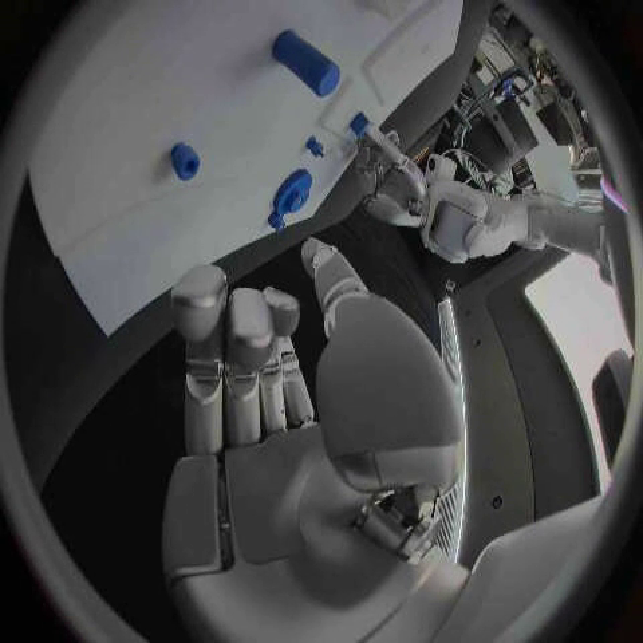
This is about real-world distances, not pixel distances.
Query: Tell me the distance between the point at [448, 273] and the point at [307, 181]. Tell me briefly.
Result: approx 3.38 meters
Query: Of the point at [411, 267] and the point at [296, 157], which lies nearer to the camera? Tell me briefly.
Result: The point at [296, 157], it seems.
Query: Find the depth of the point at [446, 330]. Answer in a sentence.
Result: I'd estimate 2.43 meters.
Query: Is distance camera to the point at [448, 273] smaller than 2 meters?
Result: nope
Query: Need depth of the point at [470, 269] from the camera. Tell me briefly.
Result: Maybe 2.24 meters.
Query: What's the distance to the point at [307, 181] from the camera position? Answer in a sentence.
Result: The depth is 0.21 meters.
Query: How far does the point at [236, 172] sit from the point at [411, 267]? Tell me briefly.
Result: About 2.84 meters.
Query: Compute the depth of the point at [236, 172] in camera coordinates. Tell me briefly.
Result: 0.12 meters or so.
